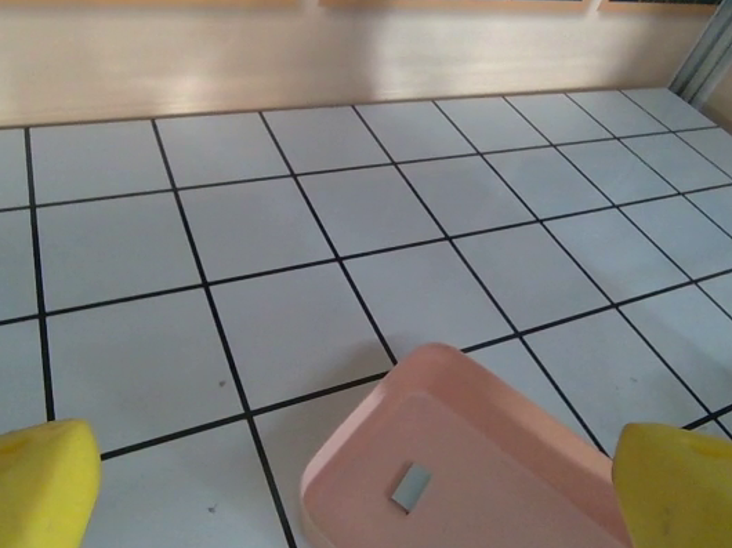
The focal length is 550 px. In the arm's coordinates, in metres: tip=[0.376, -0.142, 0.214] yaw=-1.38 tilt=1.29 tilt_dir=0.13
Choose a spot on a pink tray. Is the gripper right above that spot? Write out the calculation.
Pink tray: pixel (518, 498)
Spot straight below the gripper: below the image
Gap right in the image ≈ 0.134 m
Gap up in the image ≈ 0.083 m
Image right, in the arm's axes = (cos(yaw), sin(yaw)) = (cos(-1.38), sin(-1.38)) = (0.190, -0.982)
Image up, in the arm's axes = (-sin(yaw), cos(yaw)) = (0.982, 0.190)
Move = gap right × image right + gap up × image up = 0.134 × (0.190, -0.982) + 0.083 × (0.982, 0.190) = (0.107, -0.116) m
New position = tip + move = (0.376, -0.142) + (0.107, -0.116) = (0.483, -0.258) m
Length of the move = √(0.107² + (-0.116)²) = 0.158 m
Lined up (within 0.02 m)? 0.158 ≥ 0.02, so no
